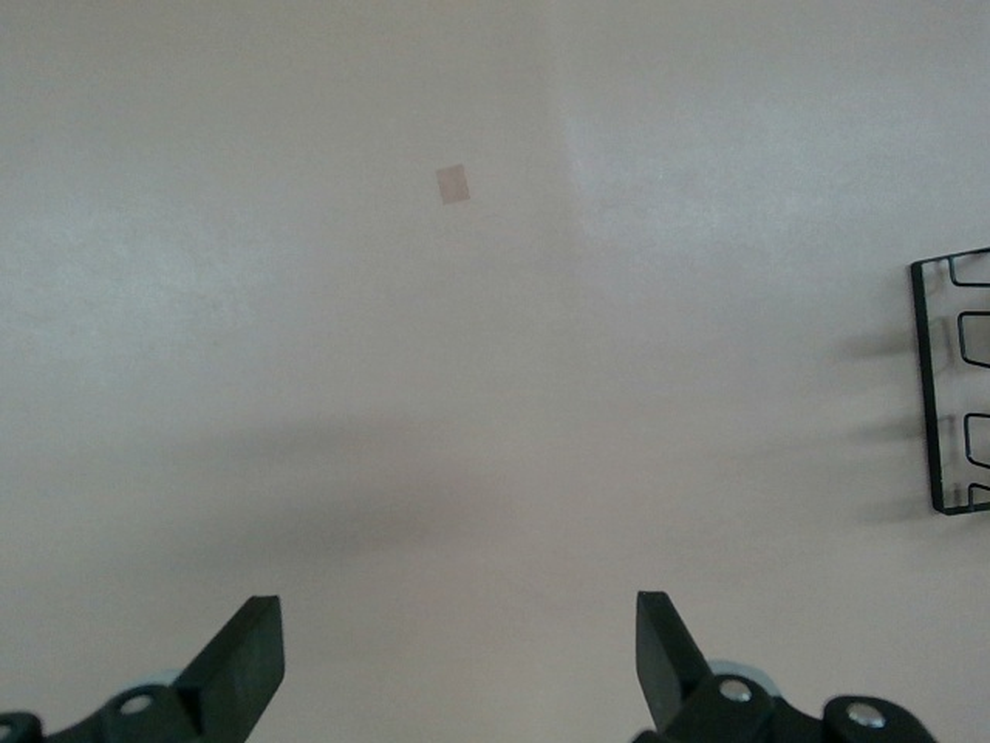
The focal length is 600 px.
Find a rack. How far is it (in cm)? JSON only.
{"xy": [942, 387], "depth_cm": 52.0}
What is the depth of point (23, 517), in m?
0.56
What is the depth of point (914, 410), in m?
0.52
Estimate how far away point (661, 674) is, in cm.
12.5
